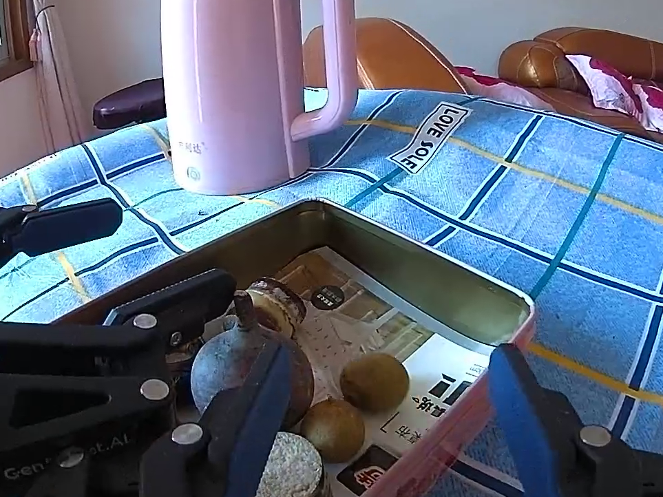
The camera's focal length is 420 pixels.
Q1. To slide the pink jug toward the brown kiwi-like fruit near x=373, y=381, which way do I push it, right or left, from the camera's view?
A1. Right.

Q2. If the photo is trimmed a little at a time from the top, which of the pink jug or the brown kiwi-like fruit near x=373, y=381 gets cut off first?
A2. The pink jug.

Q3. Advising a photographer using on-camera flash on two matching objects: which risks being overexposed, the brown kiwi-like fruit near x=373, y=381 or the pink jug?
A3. The brown kiwi-like fruit.

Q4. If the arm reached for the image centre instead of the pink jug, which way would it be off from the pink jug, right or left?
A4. Right.

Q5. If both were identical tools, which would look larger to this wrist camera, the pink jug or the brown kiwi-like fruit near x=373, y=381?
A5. The brown kiwi-like fruit.

